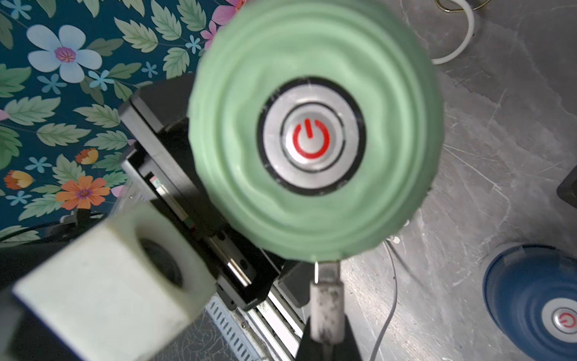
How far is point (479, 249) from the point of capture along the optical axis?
0.28 meters

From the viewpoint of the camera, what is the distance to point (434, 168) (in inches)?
2.74

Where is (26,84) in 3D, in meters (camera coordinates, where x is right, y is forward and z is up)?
(-0.420, 0.470, 0.145)

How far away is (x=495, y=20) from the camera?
0.959 ft

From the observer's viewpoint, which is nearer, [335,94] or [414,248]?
[335,94]

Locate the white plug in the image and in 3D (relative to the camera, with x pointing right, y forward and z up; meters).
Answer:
[324,293], at (0.011, 0.073, -0.031)

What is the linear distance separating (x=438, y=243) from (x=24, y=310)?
352 mm

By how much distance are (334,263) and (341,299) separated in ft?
0.04

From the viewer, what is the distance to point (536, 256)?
0.18 metres

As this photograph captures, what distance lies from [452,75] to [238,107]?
14.02 inches

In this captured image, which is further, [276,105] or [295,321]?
[295,321]

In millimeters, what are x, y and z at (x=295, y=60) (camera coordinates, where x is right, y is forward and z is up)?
(2, 66, 29)

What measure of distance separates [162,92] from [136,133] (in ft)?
0.07

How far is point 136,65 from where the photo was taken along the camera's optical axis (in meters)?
0.55

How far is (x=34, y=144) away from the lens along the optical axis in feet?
1.71

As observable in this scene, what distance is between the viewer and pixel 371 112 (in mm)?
64

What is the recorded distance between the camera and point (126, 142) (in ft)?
2.05

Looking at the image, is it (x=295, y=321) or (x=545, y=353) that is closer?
(x=545, y=353)
